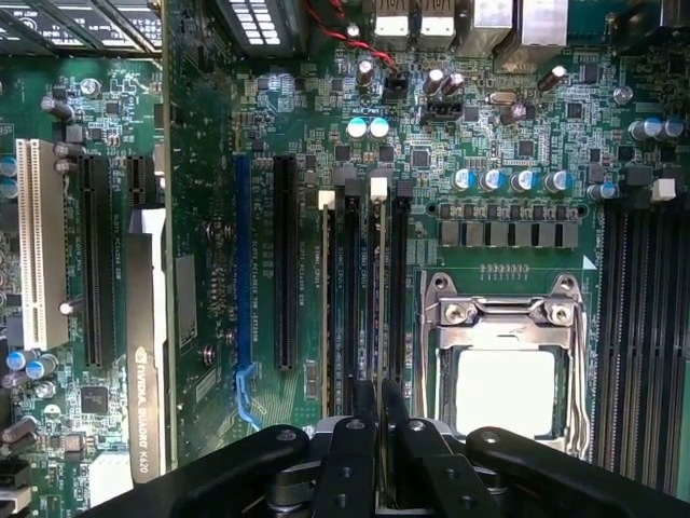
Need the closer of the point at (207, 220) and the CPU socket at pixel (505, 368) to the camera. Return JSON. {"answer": "point at (207, 220)"}
